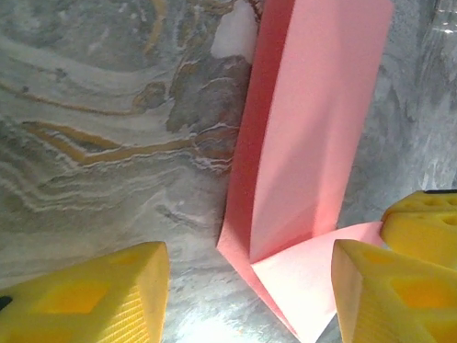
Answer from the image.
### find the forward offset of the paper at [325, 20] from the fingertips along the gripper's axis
0.068 m.

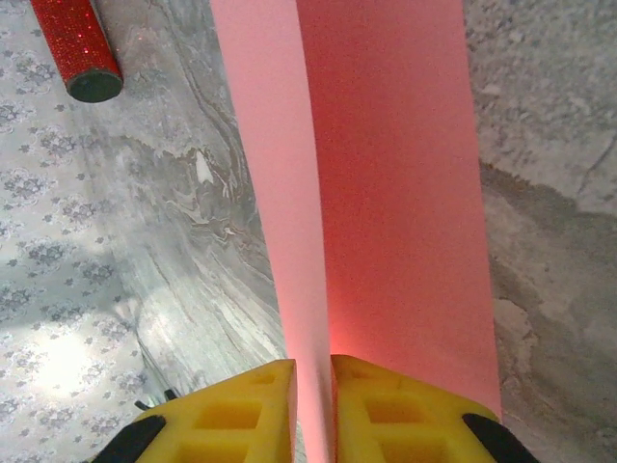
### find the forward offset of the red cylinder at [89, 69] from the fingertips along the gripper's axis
0.220 m.

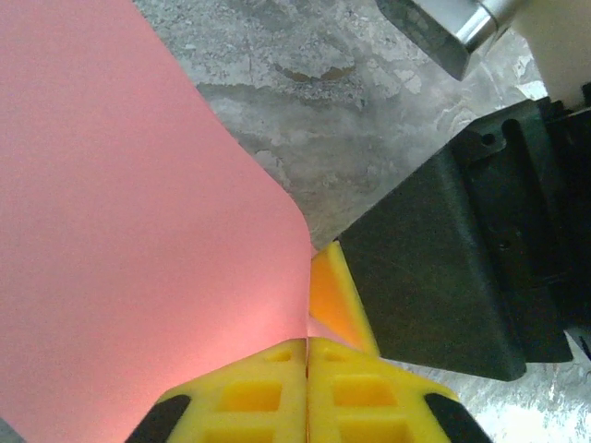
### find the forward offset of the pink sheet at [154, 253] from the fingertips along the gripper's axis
0.028 m.

